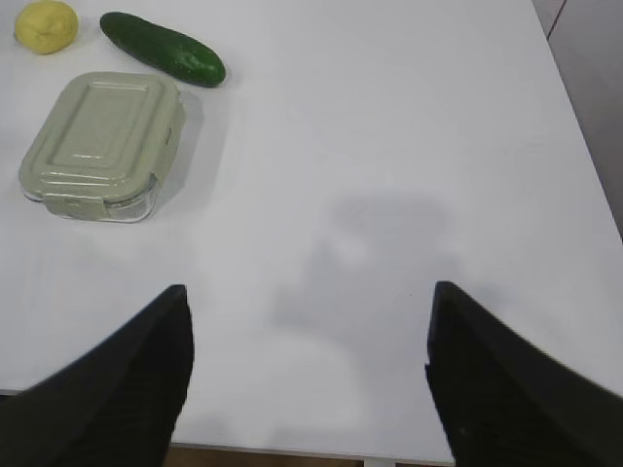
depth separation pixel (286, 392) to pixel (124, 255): 2 in.
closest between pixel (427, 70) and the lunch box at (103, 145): The lunch box at (103, 145).
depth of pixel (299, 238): 16 in.
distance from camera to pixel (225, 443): 13 in.
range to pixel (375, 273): 15 in.
